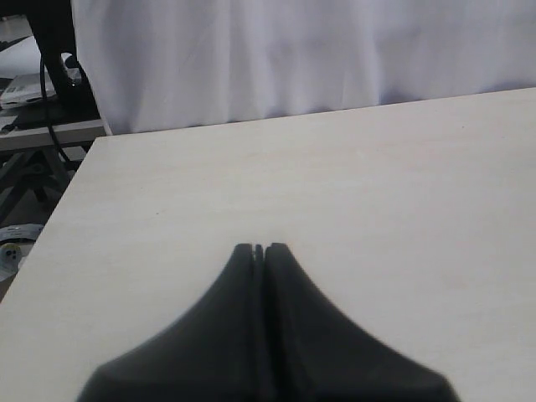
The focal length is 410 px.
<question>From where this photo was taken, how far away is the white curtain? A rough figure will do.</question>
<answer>approx. 64 cm</answer>
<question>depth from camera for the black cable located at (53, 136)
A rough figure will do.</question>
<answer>approx. 89 cm</answer>
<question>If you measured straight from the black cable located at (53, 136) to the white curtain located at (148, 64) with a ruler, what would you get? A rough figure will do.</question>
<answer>approx. 38 cm</answer>
